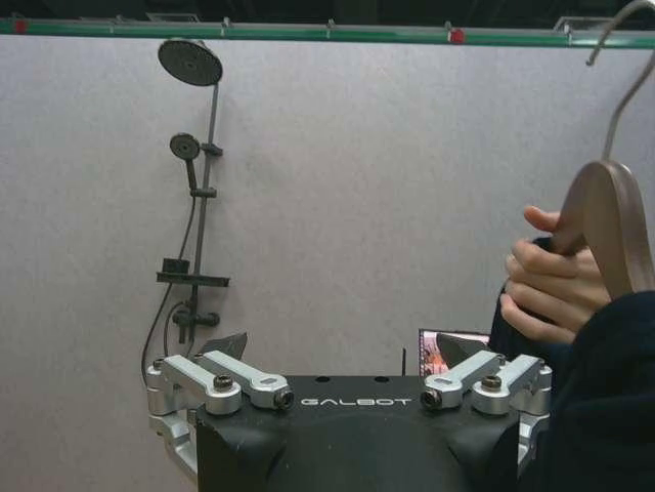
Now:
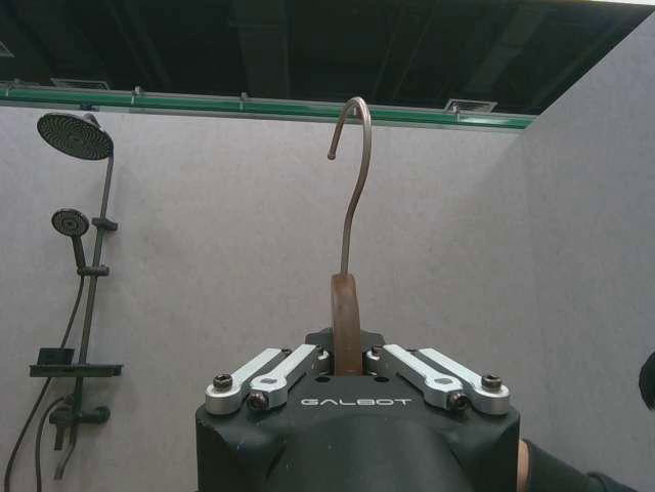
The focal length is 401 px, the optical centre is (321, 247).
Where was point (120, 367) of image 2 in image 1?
[228, 280]
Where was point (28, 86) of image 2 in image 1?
[128, 22]
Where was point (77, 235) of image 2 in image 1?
[190, 158]
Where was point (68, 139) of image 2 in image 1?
[183, 66]
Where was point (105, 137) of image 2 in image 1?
[216, 63]
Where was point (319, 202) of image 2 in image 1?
[416, 129]
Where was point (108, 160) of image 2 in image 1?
[214, 88]
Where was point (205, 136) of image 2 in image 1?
[303, 62]
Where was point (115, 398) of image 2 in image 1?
[224, 305]
